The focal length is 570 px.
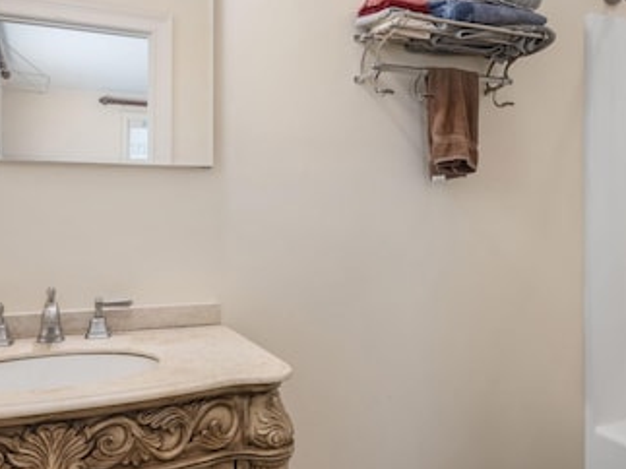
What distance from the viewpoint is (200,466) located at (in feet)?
3.45

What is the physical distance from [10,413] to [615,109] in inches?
80.4

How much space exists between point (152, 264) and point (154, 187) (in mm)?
203

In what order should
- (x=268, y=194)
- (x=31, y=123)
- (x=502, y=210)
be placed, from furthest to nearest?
(x=502, y=210) → (x=268, y=194) → (x=31, y=123)

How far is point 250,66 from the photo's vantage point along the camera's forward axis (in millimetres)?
1571

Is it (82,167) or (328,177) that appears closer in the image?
(82,167)

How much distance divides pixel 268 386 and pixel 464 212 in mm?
1060

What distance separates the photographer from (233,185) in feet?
5.13

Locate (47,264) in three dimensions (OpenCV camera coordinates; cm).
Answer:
(-65, 7, 138)

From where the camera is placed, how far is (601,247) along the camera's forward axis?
2.09 m

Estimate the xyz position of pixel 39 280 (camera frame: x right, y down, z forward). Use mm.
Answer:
(-664, 109, 1375)

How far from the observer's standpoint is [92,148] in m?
1.41

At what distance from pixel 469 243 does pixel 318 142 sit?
2.07 ft

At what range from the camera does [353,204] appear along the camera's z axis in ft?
5.64

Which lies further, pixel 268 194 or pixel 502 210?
pixel 502 210

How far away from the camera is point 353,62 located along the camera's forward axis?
1699 millimetres

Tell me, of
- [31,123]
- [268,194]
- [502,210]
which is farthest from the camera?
[502,210]

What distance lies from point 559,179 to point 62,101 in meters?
1.64

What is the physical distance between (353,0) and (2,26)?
95 centimetres

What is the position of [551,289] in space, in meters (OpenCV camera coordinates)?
(0.85, 0.19, 2.07)

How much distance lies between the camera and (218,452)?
1063 mm

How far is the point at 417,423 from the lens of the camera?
1.84 meters
